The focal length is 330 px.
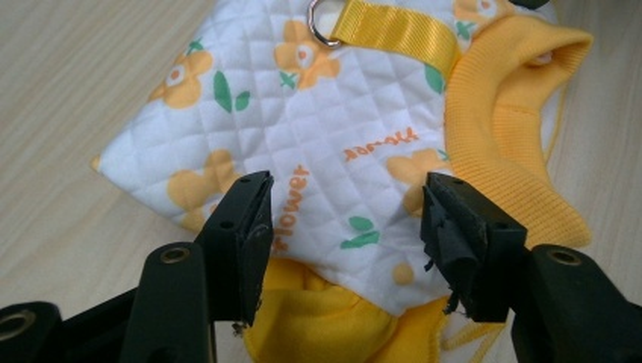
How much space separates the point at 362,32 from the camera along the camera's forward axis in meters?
0.131

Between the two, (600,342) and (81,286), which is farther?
(81,286)

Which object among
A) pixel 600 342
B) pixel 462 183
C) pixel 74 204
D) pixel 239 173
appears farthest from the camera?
pixel 74 204

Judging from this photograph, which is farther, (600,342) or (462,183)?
(462,183)

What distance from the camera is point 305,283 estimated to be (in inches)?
4.02

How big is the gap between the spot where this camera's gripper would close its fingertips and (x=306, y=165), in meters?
0.020

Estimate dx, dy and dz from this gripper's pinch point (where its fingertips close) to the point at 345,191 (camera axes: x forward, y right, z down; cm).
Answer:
(-1.0, -0.2, -0.4)

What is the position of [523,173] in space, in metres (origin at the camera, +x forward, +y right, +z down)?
(0.095, 0.059, -0.003)

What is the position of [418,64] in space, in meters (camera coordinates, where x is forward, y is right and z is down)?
(0.123, 0.037, -0.044)

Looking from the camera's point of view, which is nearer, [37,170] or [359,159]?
[359,159]

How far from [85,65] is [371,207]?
0.177 metres

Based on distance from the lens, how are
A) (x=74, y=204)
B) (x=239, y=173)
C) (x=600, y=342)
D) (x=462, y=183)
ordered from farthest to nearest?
(x=74, y=204)
(x=239, y=173)
(x=462, y=183)
(x=600, y=342)

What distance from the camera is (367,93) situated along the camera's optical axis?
12.1 centimetres

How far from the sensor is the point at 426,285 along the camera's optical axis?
0.302ft

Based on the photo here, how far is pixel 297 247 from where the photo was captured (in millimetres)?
100

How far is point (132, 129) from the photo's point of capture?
12.3 cm

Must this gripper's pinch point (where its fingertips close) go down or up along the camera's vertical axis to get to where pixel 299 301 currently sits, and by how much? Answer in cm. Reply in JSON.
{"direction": "down", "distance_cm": 2.6}

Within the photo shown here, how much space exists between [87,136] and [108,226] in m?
0.050

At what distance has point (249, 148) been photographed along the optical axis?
0.121 metres

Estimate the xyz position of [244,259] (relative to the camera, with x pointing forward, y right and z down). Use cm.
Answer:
(7.0, -1.6, 1.7)

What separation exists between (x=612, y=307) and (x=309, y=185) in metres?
0.078

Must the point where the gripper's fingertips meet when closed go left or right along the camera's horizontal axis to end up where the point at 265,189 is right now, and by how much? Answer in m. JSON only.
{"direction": "left", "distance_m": 0.025}

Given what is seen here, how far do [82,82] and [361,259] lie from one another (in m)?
0.174

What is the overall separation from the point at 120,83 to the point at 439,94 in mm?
158

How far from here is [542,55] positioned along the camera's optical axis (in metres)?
0.132

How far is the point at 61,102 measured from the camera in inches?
6.54

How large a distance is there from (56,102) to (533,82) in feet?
0.736
